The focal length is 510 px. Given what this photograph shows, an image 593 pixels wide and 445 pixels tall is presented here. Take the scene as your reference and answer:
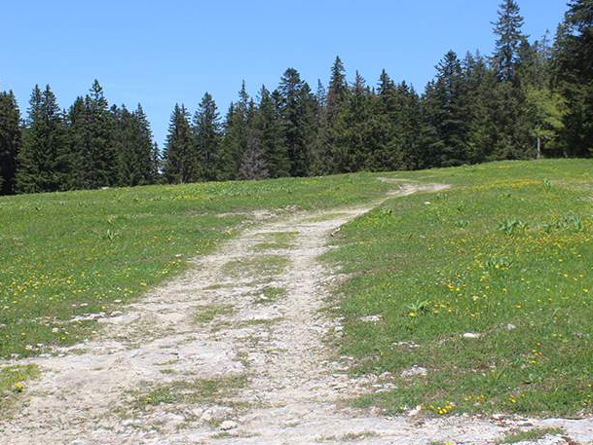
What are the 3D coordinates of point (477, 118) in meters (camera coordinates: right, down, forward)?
(27.93, -16.06, 78.67)

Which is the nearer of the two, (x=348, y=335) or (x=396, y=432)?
(x=396, y=432)

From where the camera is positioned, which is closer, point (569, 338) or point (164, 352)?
point (569, 338)

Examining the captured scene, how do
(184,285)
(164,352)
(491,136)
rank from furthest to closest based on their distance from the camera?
(491,136), (184,285), (164,352)

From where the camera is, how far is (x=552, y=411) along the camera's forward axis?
544 centimetres

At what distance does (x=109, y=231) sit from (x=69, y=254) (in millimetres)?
3543

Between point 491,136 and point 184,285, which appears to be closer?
point 184,285

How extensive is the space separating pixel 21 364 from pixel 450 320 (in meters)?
6.75

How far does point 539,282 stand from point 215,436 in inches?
264

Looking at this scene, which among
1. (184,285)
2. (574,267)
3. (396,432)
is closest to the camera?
(396,432)

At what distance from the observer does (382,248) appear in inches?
587

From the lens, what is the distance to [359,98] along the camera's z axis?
72.8m

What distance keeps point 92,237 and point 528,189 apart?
19.3 meters

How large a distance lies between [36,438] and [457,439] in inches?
177

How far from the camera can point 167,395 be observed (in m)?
6.78

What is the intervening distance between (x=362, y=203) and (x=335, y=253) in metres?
12.5

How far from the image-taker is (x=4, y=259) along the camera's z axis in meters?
14.7

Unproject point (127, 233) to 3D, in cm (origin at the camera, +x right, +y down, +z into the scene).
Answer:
(-628, 40, 1883)

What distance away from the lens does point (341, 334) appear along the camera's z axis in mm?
9071

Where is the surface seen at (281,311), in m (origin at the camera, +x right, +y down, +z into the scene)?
(-0.31, 1.88, 10.77)

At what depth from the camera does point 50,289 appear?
11.7m

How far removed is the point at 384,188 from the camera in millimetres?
32791

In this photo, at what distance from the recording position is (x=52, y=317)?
9.89 m
